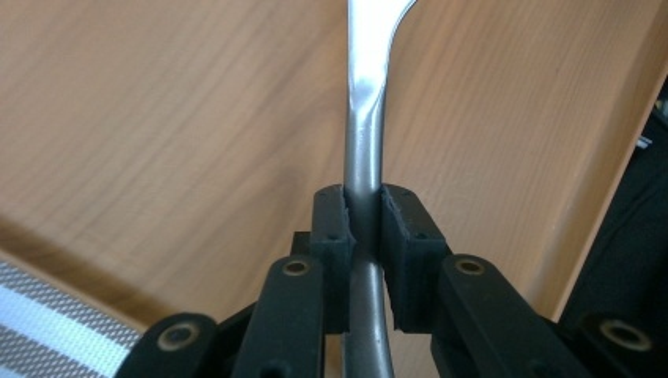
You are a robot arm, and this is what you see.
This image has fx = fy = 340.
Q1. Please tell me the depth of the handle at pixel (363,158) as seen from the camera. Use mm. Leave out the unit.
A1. 92

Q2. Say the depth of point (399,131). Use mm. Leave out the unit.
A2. 148

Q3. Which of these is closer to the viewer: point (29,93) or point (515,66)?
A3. point (29,93)

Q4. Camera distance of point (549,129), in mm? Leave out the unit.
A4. 161

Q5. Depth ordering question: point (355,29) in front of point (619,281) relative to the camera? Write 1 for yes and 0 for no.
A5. 1

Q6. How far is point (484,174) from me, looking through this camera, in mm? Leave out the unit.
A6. 153

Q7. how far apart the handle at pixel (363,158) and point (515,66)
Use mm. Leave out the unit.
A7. 114

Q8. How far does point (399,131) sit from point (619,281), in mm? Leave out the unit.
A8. 163

